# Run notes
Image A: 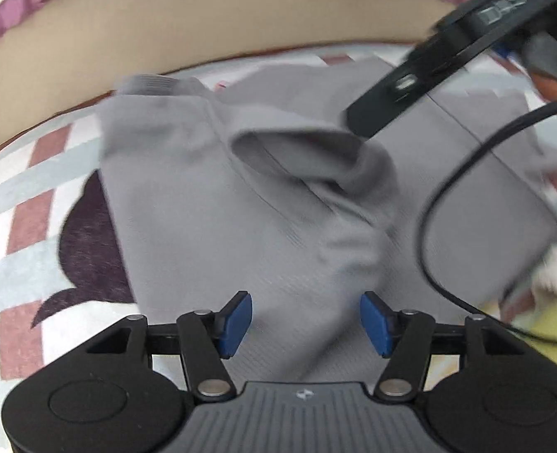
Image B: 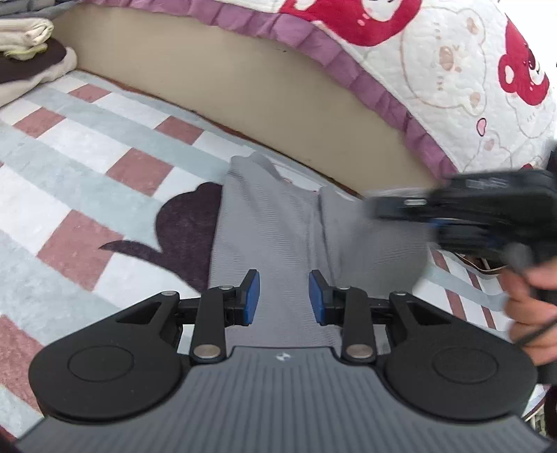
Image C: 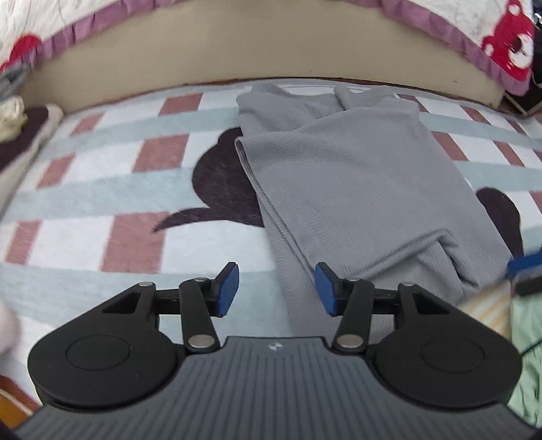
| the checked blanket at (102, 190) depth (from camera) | 25.6 cm |
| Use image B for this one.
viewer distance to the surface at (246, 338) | 20.7 cm |
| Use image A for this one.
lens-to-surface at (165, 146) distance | 28.2 cm |
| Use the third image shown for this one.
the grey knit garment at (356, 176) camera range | 24.4 cm |
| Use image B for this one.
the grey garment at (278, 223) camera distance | 33.5 cm |
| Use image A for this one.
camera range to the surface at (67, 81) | 34.0 cm |
